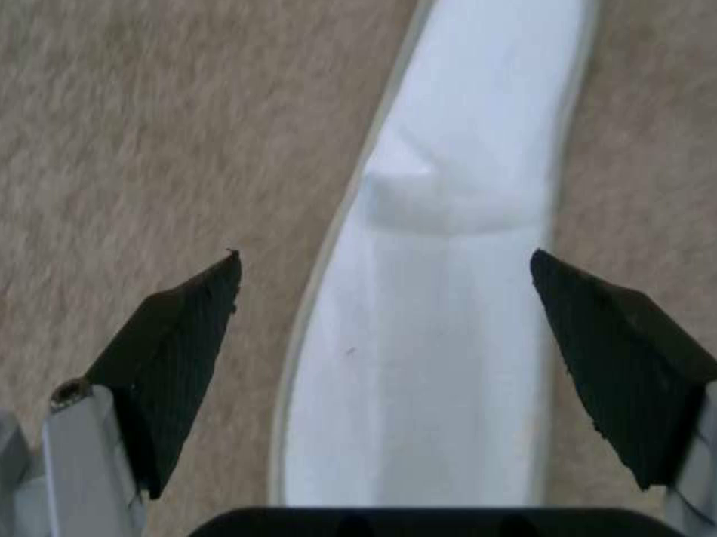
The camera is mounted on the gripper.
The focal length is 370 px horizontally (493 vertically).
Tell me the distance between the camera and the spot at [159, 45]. It's 7.7 inches away.
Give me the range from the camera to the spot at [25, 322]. About 6.5 inches from the camera.
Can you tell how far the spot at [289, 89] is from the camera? About 7.4 inches from the camera.
